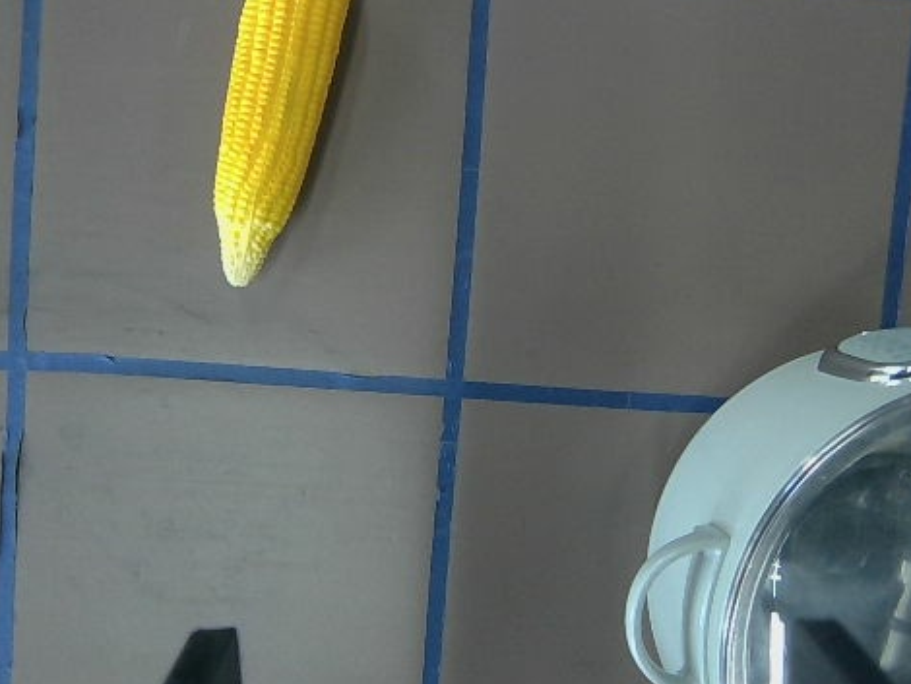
is the pot at <712, 495> on the gripper's right side
yes
How big is the sideways gap from the hand to the corn at <285, 88>, and which way? In meters, please. Roughly is fine.
left 0.09 m
Robot self-check: advance 0.6 m in gripper direction; still short of the corn at <285, 88>?
no
If we only count the gripper's forward direction, how far is the pot at <712, 495> from the fingertips? In meters, please. Roughly is fine.
~0.25 m
